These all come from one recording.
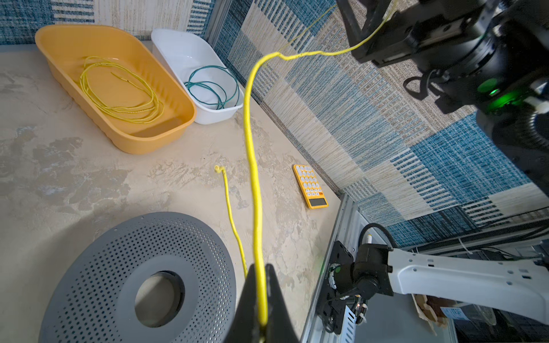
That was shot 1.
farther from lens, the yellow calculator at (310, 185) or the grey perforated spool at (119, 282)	the yellow calculator
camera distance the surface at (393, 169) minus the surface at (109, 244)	0.366 m
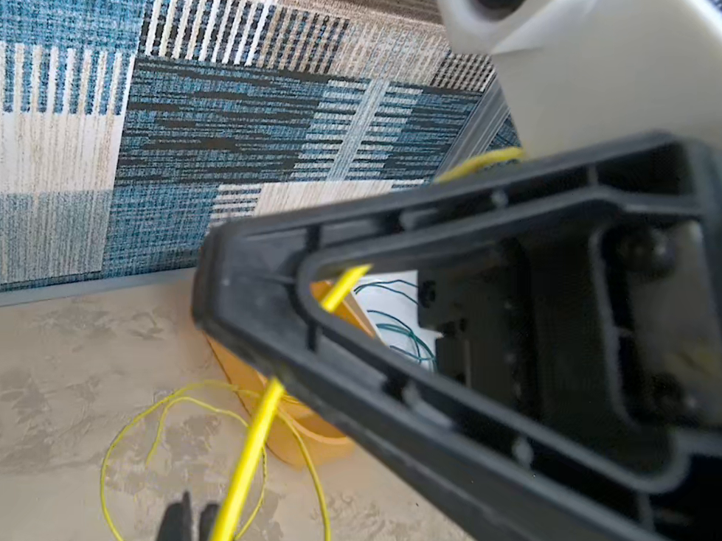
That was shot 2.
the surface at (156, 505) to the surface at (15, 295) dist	0.267 m
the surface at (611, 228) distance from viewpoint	0.099 m
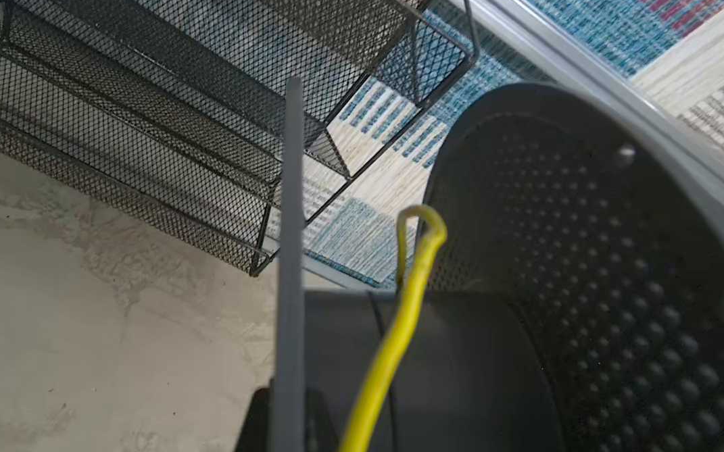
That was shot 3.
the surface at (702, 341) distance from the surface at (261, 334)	0.473 m
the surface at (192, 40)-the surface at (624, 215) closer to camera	the surface at (624, 215)
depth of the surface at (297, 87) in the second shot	0.585 m
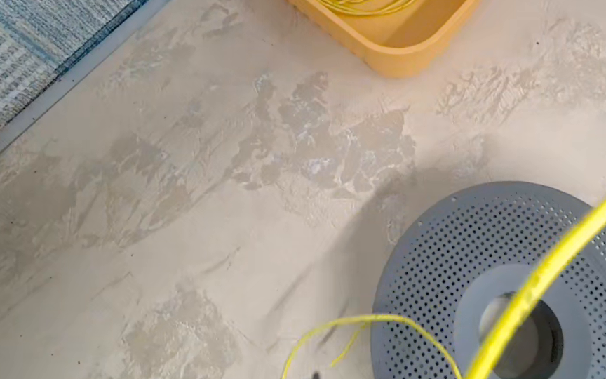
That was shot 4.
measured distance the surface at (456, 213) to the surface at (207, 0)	0.342 m
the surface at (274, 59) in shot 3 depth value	0.445 m
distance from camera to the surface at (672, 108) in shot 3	0.504 m
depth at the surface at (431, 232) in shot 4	0.330 m
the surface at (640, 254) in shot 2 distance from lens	0.098 m
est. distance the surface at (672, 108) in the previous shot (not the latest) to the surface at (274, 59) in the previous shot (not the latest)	0.410 m
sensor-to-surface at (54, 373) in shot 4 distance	0.438 m
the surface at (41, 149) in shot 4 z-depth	0.499 m
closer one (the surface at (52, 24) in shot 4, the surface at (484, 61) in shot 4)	the surface at (484, 61) in shot 4
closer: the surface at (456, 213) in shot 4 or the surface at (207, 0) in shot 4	the surface at (456, 213) in shot 4
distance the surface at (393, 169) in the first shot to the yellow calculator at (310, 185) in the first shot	0.264 m
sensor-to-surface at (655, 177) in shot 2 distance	0.100 m
